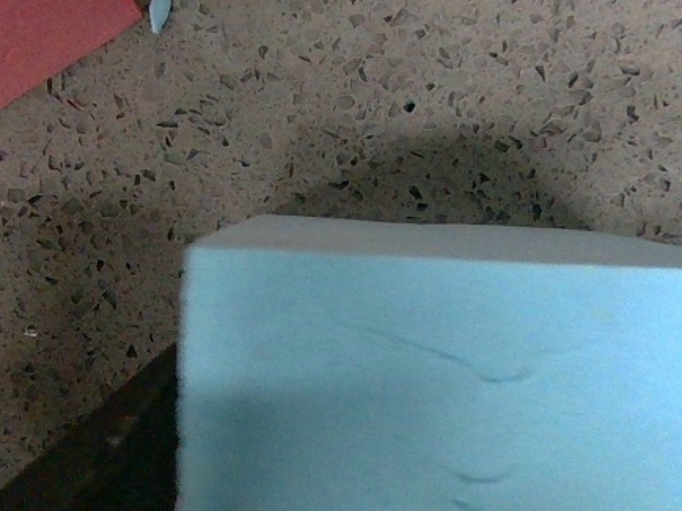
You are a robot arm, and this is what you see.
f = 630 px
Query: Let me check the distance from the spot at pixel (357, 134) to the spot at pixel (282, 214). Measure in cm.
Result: 2.0
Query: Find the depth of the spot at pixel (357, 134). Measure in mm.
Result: 112
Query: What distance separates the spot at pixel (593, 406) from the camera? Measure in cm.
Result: 5.7
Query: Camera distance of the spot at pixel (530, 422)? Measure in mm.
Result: 57
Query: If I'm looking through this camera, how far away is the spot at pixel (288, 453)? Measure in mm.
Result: 55
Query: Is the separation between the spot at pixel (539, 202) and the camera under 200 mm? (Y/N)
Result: Y
